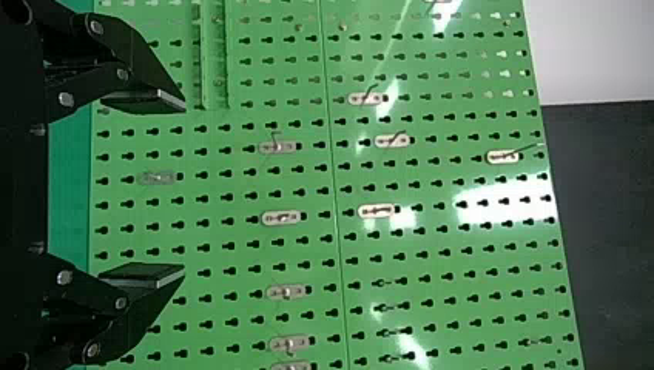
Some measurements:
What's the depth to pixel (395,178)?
The z-distance from the camera to pixel (395,178) is 80.0 cm.

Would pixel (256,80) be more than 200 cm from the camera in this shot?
No

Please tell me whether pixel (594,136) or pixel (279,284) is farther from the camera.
Of pixel (594,136) and pixel (279,284), the more distant from the viewpoint is pixel (594,136).

